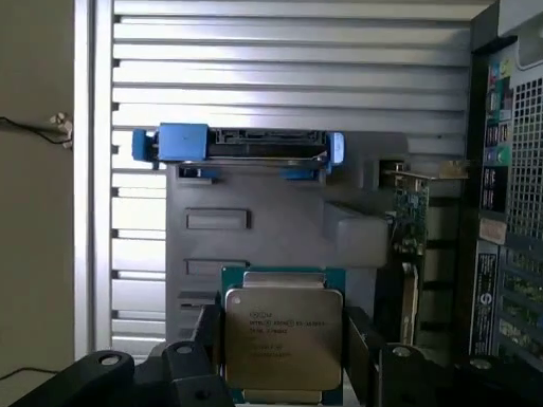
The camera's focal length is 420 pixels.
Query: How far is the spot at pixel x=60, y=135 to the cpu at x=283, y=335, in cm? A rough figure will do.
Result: approximately 84 cm
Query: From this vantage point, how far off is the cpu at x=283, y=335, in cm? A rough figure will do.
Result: approximately 14 cm
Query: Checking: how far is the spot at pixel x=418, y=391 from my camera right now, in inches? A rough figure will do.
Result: approximately 3 in
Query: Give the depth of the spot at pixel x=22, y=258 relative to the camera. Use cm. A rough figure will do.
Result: approximately 121 cm
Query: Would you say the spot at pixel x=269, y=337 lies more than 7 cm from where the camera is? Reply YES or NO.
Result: YES
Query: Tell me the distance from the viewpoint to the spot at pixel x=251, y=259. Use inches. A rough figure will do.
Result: approximately 15 in
